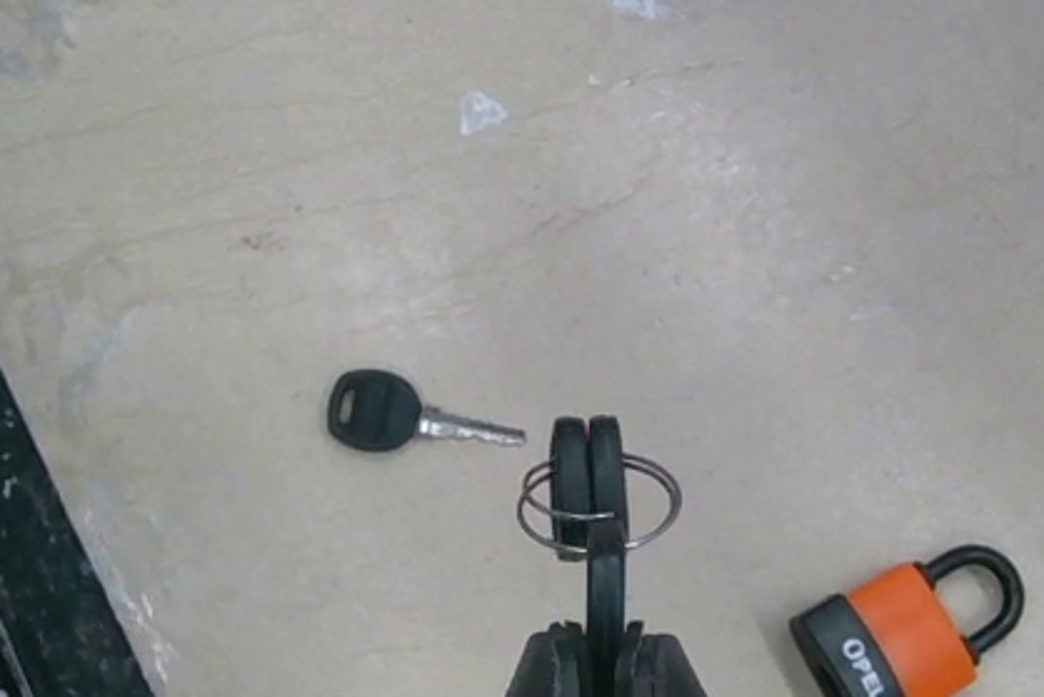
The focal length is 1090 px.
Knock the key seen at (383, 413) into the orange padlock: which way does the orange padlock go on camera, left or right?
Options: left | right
right
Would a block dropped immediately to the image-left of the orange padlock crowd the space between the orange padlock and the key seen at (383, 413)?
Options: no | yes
yes
